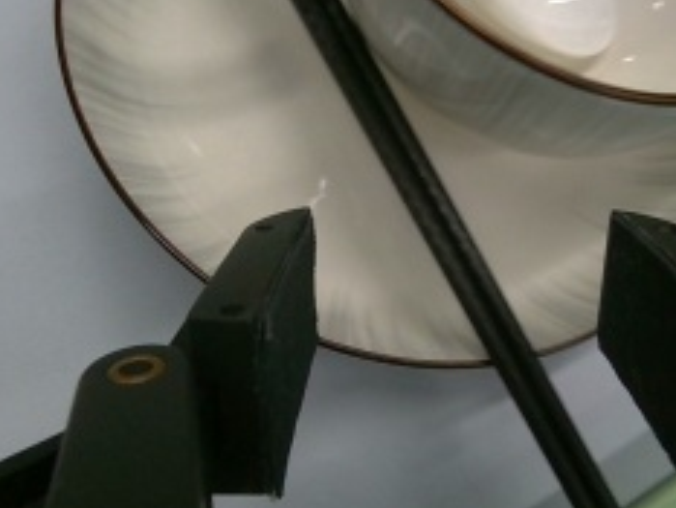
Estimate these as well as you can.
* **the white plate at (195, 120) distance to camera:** 6.7 inches
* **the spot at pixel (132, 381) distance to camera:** 2.8 inches
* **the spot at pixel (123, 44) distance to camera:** 6.4 inches
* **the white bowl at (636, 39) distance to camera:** 6.7 inches
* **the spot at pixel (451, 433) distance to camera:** 6.5 inches
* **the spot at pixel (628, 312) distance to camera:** 3.7 inches
